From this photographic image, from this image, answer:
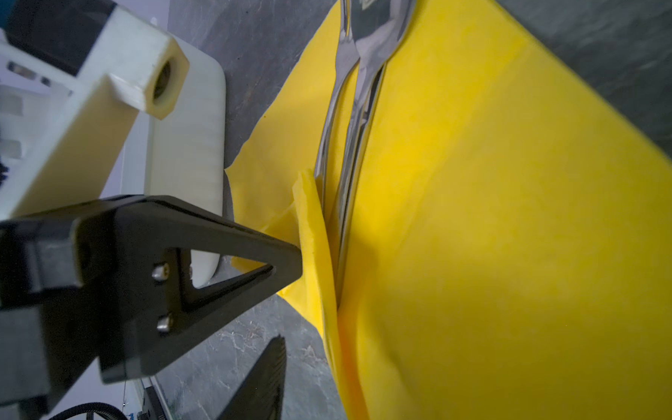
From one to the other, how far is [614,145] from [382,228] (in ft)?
0.24

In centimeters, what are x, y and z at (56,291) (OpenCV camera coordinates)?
(-8.6, 2.3, 7.7)

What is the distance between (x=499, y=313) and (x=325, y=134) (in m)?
0.11

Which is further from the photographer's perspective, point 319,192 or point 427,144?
point 319,192

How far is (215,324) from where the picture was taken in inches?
4.69

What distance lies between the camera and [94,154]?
10.7 cm

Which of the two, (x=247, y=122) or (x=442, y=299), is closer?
(x=442, y=299)

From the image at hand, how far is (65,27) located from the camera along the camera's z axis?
0.286ft

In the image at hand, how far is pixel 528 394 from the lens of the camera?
3.02 inches

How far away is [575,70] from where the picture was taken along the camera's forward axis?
74mm

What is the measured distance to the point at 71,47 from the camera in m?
0.09

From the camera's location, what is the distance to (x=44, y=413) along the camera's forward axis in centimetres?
7.9

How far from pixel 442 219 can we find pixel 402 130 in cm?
3.9

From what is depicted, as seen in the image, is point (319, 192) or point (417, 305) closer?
point (417, 305)

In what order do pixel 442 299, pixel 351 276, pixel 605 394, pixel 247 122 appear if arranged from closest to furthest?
pixel 605 394, pixel 442 299, pixel 351 276, pixel 247 122

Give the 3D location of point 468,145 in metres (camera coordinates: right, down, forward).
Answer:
(0.046, -0.021, 0.089)

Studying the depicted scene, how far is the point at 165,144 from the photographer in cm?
20.5

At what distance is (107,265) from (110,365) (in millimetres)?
40

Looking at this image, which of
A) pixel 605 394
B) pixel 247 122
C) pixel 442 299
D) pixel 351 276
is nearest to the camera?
pixel 605 394

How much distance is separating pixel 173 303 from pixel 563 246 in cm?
14.6

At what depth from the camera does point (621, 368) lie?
0.07 m

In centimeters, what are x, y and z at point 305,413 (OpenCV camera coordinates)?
(-1.7, 10.7, 14.3)

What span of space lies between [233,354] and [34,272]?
167mm
